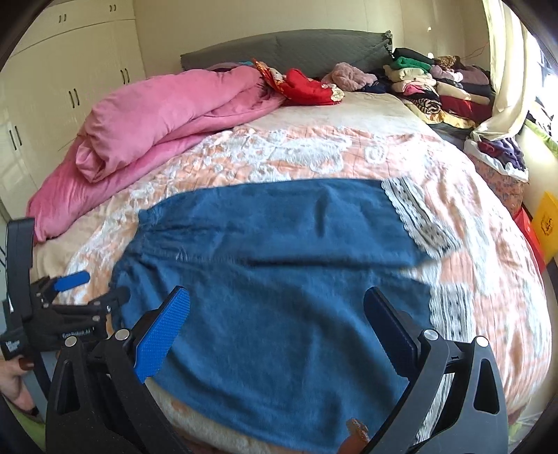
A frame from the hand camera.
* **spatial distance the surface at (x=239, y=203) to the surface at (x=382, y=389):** 0.336 m
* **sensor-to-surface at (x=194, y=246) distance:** 0.296 m
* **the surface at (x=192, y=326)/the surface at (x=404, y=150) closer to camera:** the surface at (x=192, y=326)
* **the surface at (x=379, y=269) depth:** 0.227 m
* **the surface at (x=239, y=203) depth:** 0.360 m
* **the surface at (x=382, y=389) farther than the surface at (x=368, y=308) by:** 0.044 m
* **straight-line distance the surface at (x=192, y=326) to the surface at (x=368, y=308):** 0.200 m
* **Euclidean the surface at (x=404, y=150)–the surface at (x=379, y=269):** 0.431 m
